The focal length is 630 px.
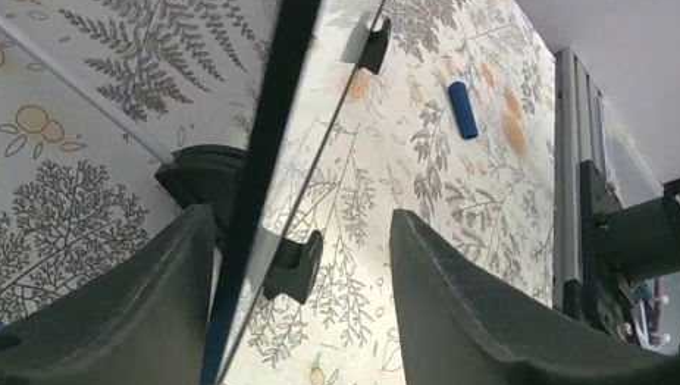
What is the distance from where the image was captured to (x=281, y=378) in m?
0.244

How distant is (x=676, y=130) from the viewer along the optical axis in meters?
0.820

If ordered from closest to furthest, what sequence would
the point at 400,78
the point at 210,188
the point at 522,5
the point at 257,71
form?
the point at 210,188 → the point at 257,71 → the point at 400,78 → the point at 522,5

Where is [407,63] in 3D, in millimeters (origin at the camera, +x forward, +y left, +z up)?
(426, -46, 88)

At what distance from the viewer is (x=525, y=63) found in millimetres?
624

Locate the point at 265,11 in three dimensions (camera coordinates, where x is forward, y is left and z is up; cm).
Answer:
(32.2, 3.9, 9.5)

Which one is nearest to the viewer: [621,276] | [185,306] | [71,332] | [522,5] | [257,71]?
[71,332]

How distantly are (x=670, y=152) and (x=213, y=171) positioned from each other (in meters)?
0.781

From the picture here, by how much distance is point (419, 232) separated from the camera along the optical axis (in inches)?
4.84

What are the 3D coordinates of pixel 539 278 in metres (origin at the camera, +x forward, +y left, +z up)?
(0.458, -0.141, -0.060)

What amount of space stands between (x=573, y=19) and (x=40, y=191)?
0.706 meters

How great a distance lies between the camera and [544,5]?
751 millimetres

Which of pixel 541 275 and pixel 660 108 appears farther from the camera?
pixel 660 108

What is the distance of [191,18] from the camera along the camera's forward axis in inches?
10.90

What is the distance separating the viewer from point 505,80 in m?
0.561

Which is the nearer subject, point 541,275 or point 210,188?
point 210,188

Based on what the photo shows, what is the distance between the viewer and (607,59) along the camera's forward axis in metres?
0.778

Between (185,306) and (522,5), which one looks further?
(522,5)

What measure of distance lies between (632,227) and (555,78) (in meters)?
0.246

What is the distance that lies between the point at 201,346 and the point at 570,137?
584 millimetres

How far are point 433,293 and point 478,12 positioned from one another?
0.525 m

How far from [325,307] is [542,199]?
30.1 cm

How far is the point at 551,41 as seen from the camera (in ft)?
2.564
